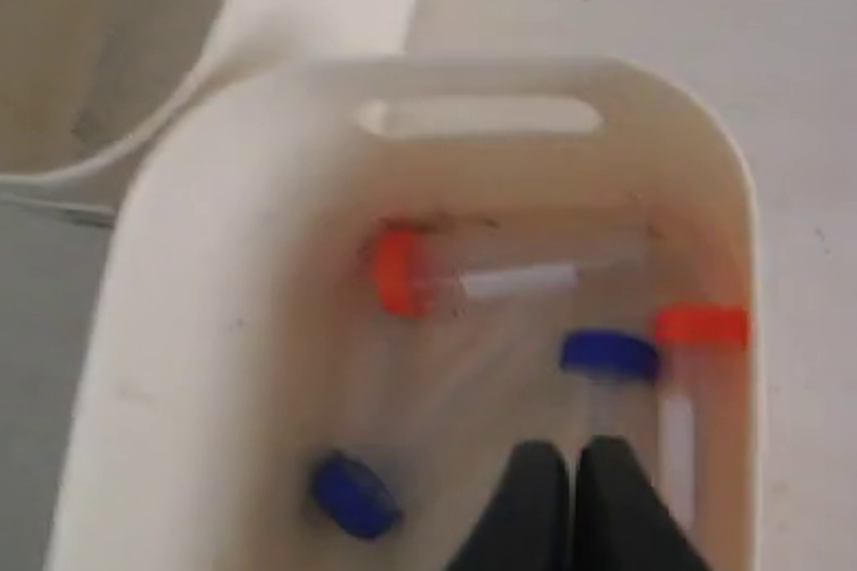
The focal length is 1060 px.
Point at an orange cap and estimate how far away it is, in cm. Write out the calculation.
Position in the image: (397, 251)
Endpoints: (393, 225), (401, 314)
Apparent span = √((401 − 393)² + (314 − 225)²) = 89 px
Physical span ≈ 3.4 cm
Depth = focal length × physical span ÷ apparent span = 1060 × 3.4 ÷ 89 = 40.5 cm
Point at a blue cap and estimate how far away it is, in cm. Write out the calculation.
Position in the image: (594, 353)
Endpoints: (560, 347), (659, 361)
Apparent span = √((659 − 560)² + (361 − 347)²) = 100 px
Physical span ≈ 3.6 cm
Depth = focal length × physical span ÷ apparent span = 1060 × 3.6 ÷ 100 = 38.2 cm
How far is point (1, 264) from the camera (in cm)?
47.9
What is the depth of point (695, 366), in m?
0.391
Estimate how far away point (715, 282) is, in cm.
39.5
